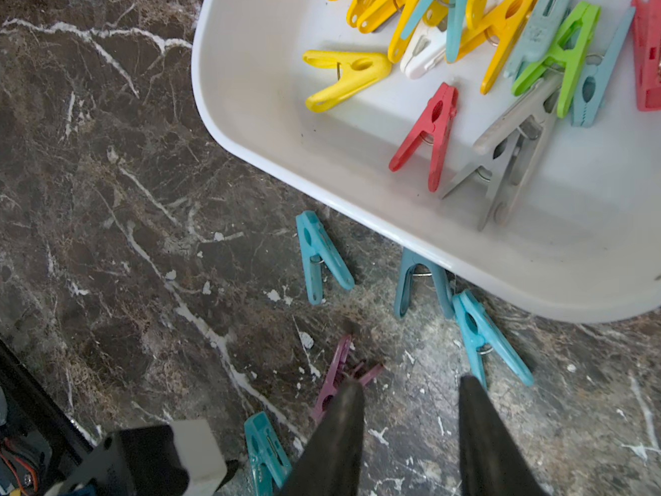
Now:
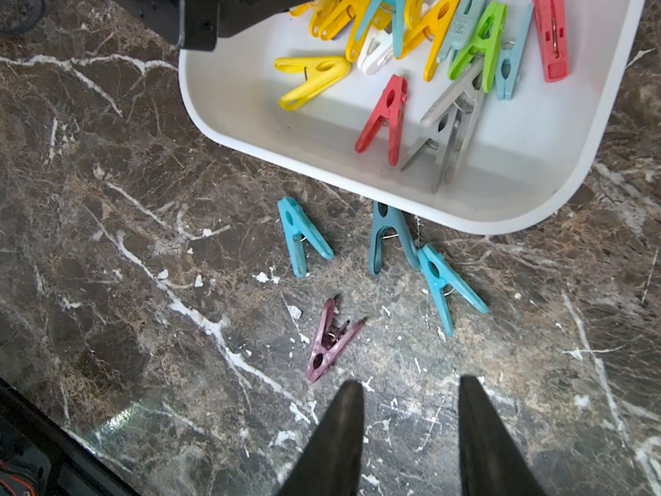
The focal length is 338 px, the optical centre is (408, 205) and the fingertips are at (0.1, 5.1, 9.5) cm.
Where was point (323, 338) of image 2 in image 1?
[336, 376]
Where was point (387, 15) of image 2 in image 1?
[443, 9]
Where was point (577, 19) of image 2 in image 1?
out of view
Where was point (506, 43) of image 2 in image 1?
[592, 56]
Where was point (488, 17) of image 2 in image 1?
[573, 21]
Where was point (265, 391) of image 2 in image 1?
[269, 419]
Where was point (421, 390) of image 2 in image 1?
[442, 455]
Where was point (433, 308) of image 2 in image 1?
[466, 365]
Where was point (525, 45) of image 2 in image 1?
[617, 61]
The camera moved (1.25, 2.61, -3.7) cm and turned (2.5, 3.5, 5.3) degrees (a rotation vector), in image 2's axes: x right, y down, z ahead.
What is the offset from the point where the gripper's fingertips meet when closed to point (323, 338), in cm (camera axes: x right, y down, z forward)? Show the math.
Match in image 1: (336, 376)
Lens distortion: small
With the camera's turn undone = (336, 376) rotated by (-2.5, -3.5, -5.3) degrees = (330, 405)
Shift in y = 405 − 338 = 67 px
Pixels from centre = 405 − 205 = 200 px
Depth = (focal length × move down − pixels from centre × move ahead) / shift = (338 × 2.61 − 200 × (-3.7)) / 67 = (882.18 − (-740)) / 67 = 1622.18 / 67 = 24.2 cm
Right of the camera ≈ -6.1 cm
Down from the camera ≈ 8.9 cm
From the fingertips = (right, down, depth) − fingertips = (-6.1, 8.9, 24.2) − (0.1, 5.1, 9.5) = (-6.2, 3.8, 14.7) cm
Would closing now pinch that exact spot? no
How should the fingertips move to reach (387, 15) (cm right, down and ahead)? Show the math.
Match in image 1: (443, 9)
Lens distortion: small
With the camera's turn undone = (443, 9) rotated by (-2.5, -3.5, -5.3) degrees = (405, 27)
Shift in x = 405 − 387 = 18 px
Pixels from centre = 405 − 408 = -3 px
Depth = (focal length × move right − pixels from centre × move ahead) / shift = (338 × 1.25 − (-3) × (-3.7)) / 18 = (422.5 − 11.1) / 18 = 411.4 / 18 = 22.9 cm
Right of the camera ≈ -1.4 cm
Down from the camera ≈ -12.1 cm
From the fingertips = (right, down, depth) − fingertips = (-1.4, -12.1, 22.9) − (0.1, 5.1, 9.5) = (-1.5, -17.2, 13.4) cm
Would closing now pinch that exact spot? no
